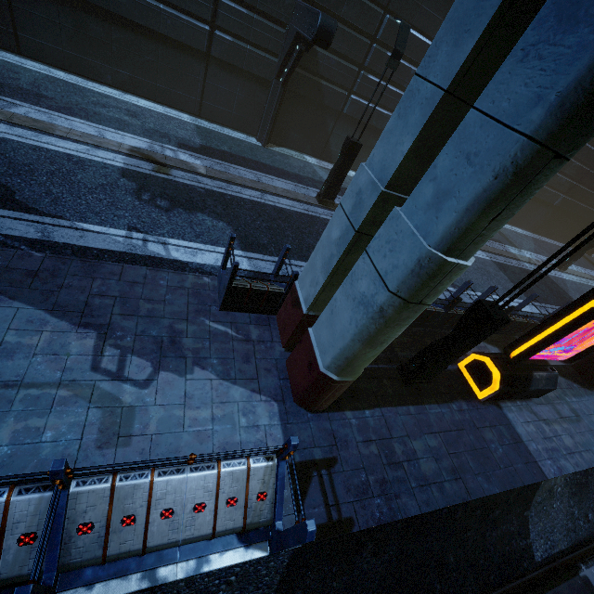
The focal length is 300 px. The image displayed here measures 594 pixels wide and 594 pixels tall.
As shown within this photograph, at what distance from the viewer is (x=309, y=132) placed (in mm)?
14273

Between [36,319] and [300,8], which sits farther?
[300,8]

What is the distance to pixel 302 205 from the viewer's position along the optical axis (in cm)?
1092

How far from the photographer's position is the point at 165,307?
224 inches

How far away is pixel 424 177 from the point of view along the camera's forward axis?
3.17m

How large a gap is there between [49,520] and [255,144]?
13.9m

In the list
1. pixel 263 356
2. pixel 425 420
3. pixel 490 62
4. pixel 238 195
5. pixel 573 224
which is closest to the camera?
pixel 490 62

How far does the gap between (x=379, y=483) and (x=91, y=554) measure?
4006 mm

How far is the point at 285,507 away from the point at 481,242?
167 inches

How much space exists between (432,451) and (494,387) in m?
2.37

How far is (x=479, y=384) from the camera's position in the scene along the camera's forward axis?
725 centimetres

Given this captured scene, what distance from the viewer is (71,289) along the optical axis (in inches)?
205

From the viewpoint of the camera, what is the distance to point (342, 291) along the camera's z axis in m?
4.29

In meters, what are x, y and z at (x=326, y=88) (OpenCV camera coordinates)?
(1.27, -9.03, 12.87)

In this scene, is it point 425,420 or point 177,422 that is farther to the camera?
point 425,420

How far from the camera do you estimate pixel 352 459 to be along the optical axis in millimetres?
5062

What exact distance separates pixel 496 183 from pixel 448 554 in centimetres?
642

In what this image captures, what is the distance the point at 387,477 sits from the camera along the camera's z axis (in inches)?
200

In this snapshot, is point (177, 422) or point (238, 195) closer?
point (177, 422)

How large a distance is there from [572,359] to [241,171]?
1142cm

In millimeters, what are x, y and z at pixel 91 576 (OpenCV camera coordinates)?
(-2071, 2819, 2992)

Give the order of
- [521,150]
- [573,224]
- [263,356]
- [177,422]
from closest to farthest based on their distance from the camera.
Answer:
[521,150], [177,422], [263,356], [573,224]

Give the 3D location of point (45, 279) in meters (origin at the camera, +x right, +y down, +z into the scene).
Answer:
(-4.35, -0.30, 5.13)
